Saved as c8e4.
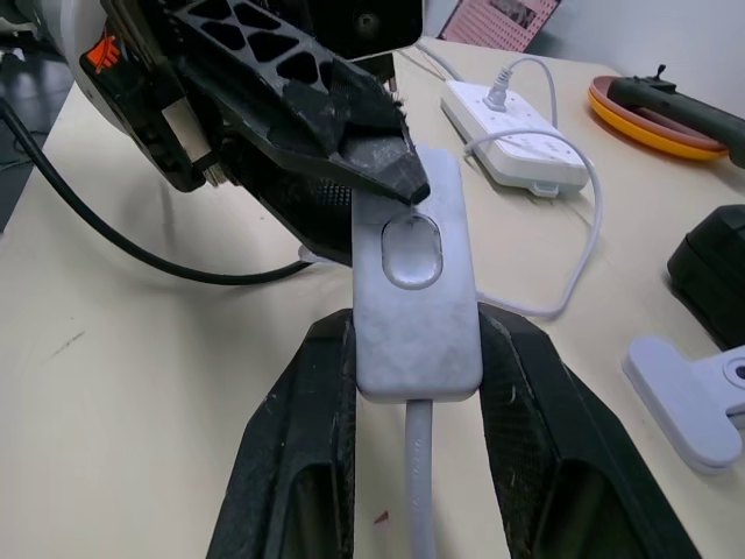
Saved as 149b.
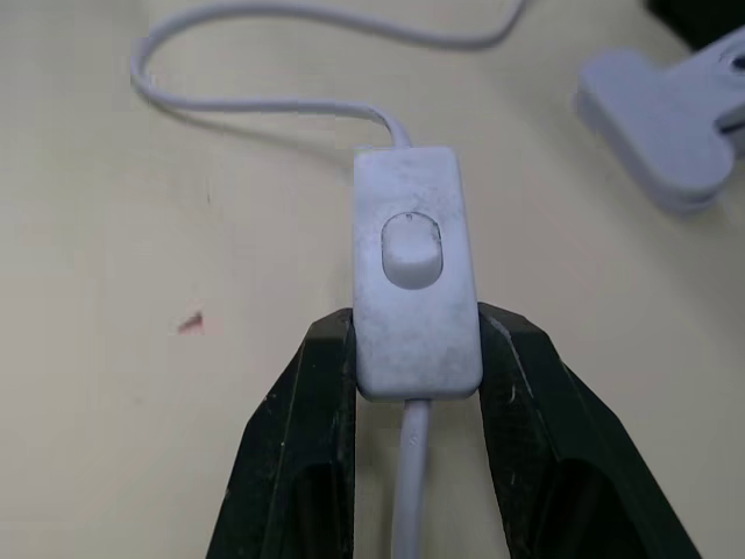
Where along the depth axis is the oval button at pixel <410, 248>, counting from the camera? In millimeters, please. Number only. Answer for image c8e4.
91
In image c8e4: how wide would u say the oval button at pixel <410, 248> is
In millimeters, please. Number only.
11
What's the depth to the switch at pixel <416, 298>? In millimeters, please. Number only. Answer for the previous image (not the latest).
88
